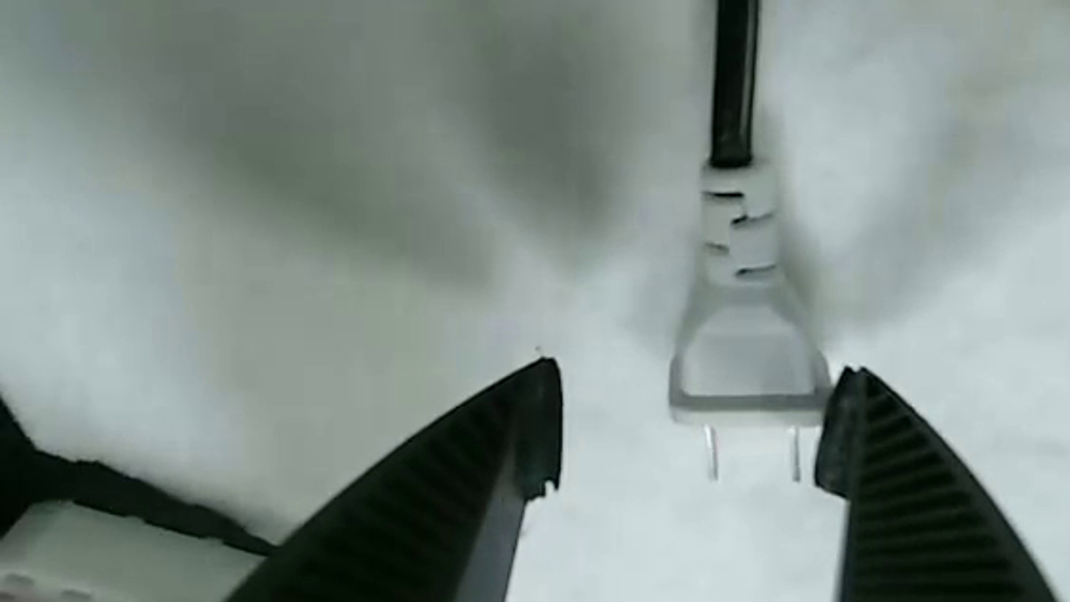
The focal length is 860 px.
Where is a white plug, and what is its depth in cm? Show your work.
Position in the image: (749, 369)
Opposite edges: (750, 166), (750, 426)
Apparent size = 426 − 166 = 260 px
True size ≈ 3.9 cm
Depth = focal length × true size ÷ apparent size = 860 × 3.9 ÷ 260 = 12.9 cm
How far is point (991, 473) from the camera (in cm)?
14.4
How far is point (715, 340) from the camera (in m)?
0.13
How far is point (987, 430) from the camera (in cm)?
14.0
